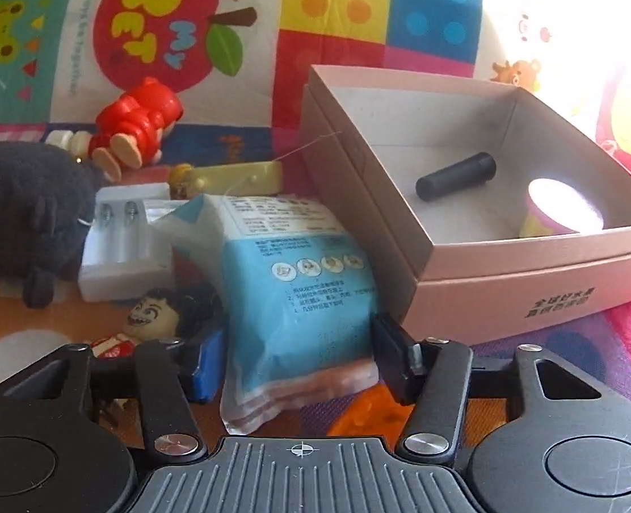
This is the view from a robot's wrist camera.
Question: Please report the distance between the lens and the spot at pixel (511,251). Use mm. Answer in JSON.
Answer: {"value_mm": 156}

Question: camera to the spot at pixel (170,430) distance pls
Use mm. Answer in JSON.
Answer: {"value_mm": 66}

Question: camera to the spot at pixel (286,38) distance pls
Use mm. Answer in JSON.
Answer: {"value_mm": 333}

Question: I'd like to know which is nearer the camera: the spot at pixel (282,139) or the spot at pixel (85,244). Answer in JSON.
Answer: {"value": "spot at pixel (85,244)"}

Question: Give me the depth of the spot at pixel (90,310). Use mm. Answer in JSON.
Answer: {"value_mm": 185}

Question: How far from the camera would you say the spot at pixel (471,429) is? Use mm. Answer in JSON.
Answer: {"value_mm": 165}

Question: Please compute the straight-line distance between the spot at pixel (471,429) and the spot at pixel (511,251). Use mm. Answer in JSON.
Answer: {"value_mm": 78}

